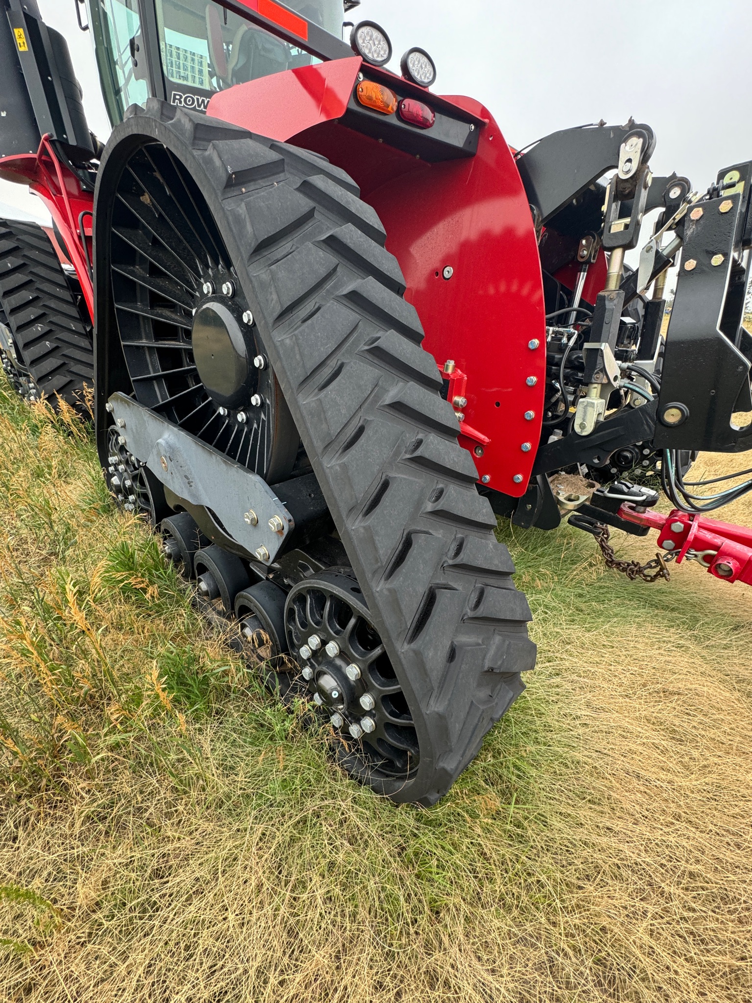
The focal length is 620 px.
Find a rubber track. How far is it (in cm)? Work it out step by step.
Pixel: (368, 425)
Edge pixels: (243, 130), (488, 726)
Size in pixels = √((488 − 243)² + (726 − 130)²) = 644 px
Actual size ≈ 145.0 cm
Depth = focal length × actual size ÷ size in pixels = 620 × 145.0 ÷ 644 = 139.6 cm
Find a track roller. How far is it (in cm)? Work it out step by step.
Pixel: (220, 578)
Edge pixels: (209, 547), (232, 615)
Size in pixels = √((232 − 209)² + (615 − 547)²) = 72 px
Actual size ≈ 23.0 cm
Depth = focal length × actual size ÷ size in pixels = 620 × 23.0 ÷ 72 = 198.1 cm
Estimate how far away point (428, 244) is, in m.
2.14
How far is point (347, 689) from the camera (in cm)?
151.7
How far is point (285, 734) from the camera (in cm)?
172.1
